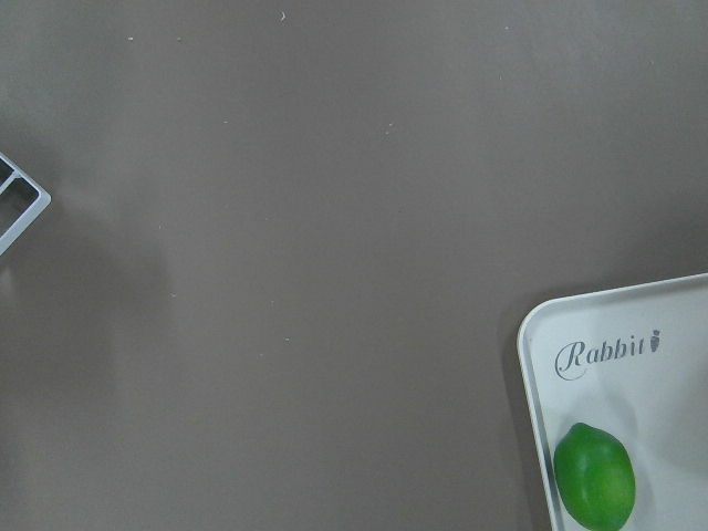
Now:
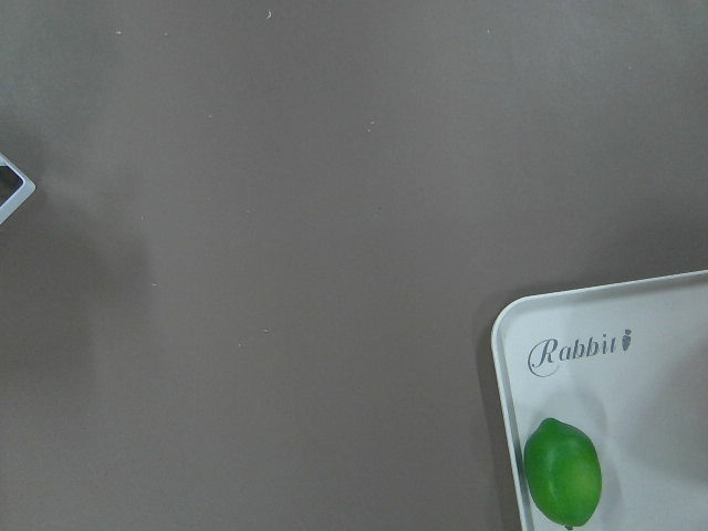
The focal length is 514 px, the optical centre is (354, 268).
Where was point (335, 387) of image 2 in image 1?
[360, 395]
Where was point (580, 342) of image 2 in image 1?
[607, 344]
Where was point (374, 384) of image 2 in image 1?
[399, 391]
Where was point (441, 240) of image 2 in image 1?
[464, 243]
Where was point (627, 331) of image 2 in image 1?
[656, 332]
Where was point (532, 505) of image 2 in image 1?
[563, 511]
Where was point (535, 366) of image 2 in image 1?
[563, 370]
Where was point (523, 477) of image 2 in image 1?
[553, 482]
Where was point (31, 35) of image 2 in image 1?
[42, 44]
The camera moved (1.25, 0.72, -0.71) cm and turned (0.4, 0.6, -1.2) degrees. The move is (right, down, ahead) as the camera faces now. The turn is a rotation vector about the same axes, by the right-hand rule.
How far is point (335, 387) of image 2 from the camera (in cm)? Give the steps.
Same point in image 1: (360, 395)
Lens distortion: small
Corrected for the turn = (360, 395) rotated by (-0.4, -0.6, 1.2) degrees = (352, 399)
Shift in x = 352 - 335 = 17 px
Pixels from centre = 352 - 354 = -2 px
Depth = (focal length * move right - pixels from centre * move ahead) / shift = (514 * 1.25 - (-2) * (-0.71)) / 17 = (642.5 - 1.42) / 17 = 641.08 / 17 = 37.7 cm
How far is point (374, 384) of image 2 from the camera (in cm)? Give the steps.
Same point in image 1: (399, 391)
Lens distortion: small
Corrected for the turn = (399, 391) rotated by (-0.4, -0.6, 1.2) degrees = (391, 396)
Shift in x = 391 - 374 = 17 px
Pixels from centre = 391 - 354 = 37 px
Depth = (focal length * move right - pixels from centre * move ahead) / shift = (514 * 1.25 - 37 * (-0.71)) / 17 = (642.5 - (-26.27)) / 17 = 668.77 / 17 = 39.3 cm
